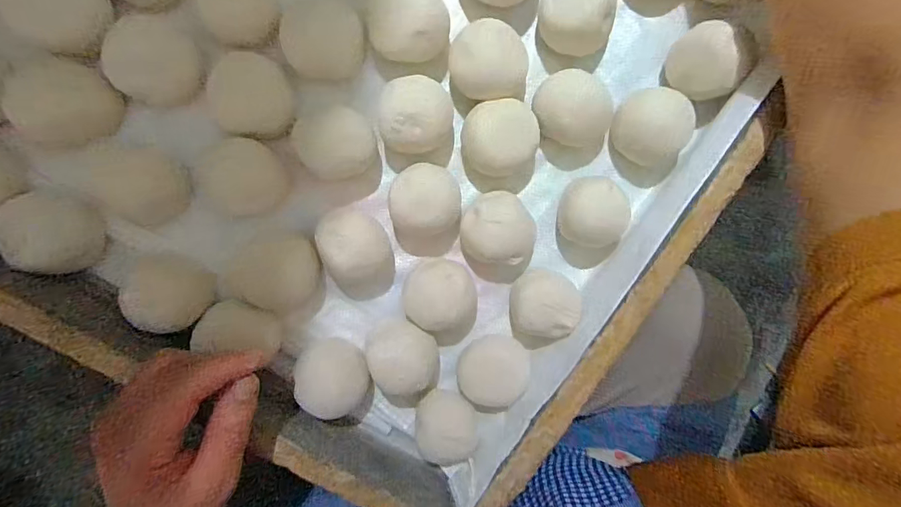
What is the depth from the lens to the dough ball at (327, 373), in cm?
32.5
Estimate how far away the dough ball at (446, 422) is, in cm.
34.6
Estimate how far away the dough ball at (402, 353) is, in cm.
33.4
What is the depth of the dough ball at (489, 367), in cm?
34.4
